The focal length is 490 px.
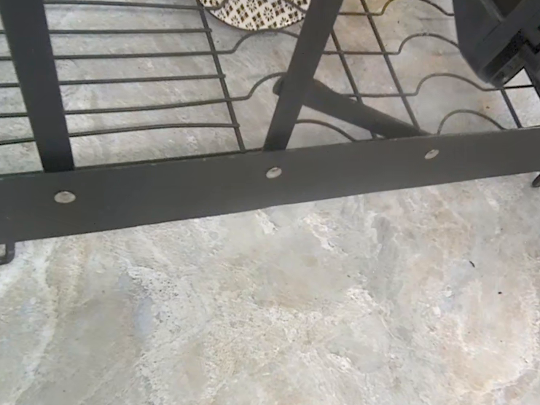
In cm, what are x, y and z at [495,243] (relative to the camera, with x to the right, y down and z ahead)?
(16.0, 2.8, 33.5)

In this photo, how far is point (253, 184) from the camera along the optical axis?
25.1cm

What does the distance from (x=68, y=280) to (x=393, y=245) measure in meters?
0.193

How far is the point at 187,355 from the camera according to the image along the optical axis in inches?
9.95

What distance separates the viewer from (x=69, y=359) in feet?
0.788

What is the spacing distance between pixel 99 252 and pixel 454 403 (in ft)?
0.710

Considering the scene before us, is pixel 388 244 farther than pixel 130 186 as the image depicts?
Yes

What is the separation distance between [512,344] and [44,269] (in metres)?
0.279

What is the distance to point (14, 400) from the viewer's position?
0.226 metres

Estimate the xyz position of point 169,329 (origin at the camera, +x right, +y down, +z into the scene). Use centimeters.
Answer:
(-5.2, 6.4, 25.7)

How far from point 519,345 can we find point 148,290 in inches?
9.18

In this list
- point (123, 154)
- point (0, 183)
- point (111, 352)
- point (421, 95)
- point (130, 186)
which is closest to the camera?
point (0, 183)

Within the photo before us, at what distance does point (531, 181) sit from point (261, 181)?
240mm

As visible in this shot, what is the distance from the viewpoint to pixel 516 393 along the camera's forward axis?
0.927 feet

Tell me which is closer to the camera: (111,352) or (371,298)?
(111,352)

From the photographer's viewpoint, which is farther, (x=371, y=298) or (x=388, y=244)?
(x=388, y=244)

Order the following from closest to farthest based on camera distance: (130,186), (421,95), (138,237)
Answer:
1. (130,186)
2. (138,237)
3. (421,95)

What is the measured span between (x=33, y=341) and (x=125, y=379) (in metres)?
0.047

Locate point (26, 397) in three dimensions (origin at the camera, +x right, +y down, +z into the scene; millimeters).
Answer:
(-112, 85, 228)

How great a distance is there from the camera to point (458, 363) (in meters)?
0.284

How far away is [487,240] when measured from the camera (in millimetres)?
334

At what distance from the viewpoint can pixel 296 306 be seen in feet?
0.916

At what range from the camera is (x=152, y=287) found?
266mm
